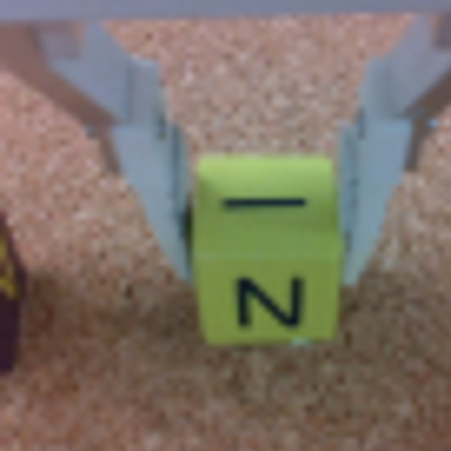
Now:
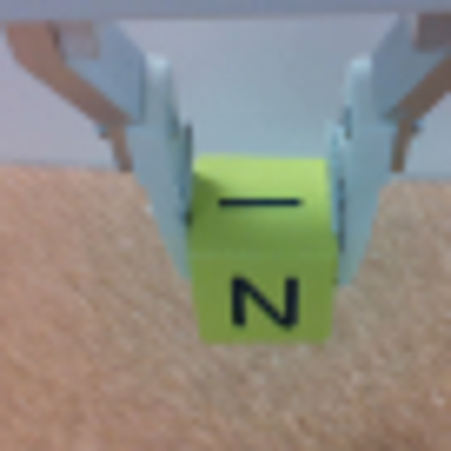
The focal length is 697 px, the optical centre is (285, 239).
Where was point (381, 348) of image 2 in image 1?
[320, 80]
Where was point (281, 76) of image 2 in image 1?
out of view
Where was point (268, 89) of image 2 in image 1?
out of view
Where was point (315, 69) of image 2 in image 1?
out of view
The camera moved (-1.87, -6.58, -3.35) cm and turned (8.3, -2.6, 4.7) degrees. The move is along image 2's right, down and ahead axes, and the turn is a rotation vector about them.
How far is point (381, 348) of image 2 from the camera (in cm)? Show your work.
Same point in image 1: (320, 80)
Lens distortion: small
With the camera's turn undone = (320, 80) rotated by (-8.3, 2.6, -4.7) degrees = (342, 180)
Disparity in y = 180 - 348 = -168 px
Pixels from centre = 180 - 239 = -59 px
Depth = (focal length · move down - pixels from centre · move ahead) / disparity = (697 · (-6.58) - (-59) · (-3.35)) / (-168) = (-4586.26 - 197.65) / (-168) = -4783.91 / (-168) = 28.5 cm
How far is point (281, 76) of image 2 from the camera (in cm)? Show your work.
Same point in image 1: out of view, so can't triangulate
Estimated depth ≈ 37.7 cm
